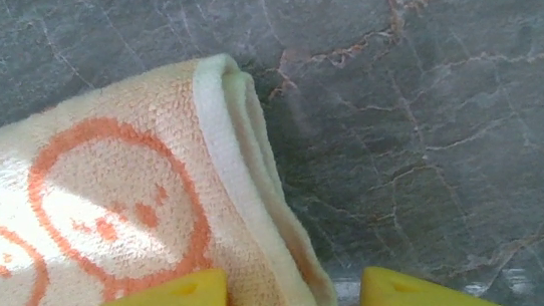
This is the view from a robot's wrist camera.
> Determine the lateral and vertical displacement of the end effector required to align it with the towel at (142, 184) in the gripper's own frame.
It's 37 mm left and 20 mm up in the gripper's frame.
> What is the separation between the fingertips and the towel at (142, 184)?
About 44 mm straight-line.
